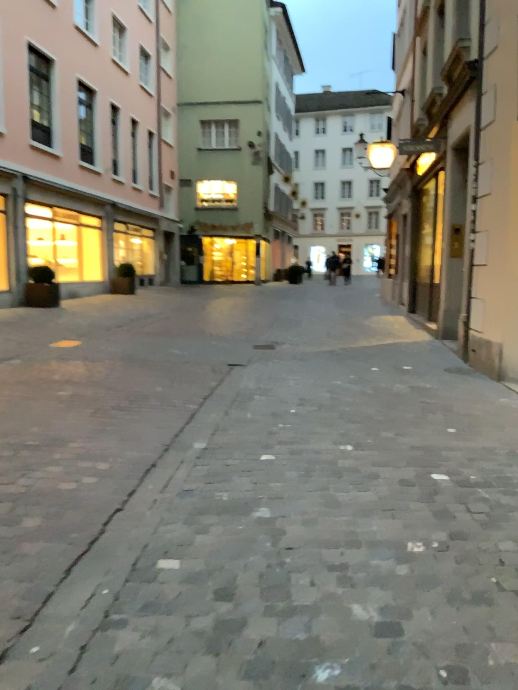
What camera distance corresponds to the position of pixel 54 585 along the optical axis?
222 centimetres

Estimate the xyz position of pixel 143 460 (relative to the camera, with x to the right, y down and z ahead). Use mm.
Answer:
(-711, 765, 3551)

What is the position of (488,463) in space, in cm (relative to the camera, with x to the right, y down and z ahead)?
(138, 75, 342)

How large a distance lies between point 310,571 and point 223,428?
200 cm

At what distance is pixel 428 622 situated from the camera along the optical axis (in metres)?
1.96

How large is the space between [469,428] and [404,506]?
147 cm

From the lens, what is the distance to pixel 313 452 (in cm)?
370

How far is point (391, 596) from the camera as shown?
2.12 metres

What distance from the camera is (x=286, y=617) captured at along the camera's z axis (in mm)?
2002

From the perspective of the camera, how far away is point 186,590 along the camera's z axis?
2.19 meters

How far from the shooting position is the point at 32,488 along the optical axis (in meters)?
3.09

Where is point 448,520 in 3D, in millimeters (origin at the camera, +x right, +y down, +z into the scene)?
(904, 870, 2729)

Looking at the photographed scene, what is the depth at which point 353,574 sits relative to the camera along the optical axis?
7.47 ft

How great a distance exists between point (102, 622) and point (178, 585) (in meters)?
0.32

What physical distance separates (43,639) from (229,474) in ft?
5.10

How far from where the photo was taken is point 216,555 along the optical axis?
2.44 meters
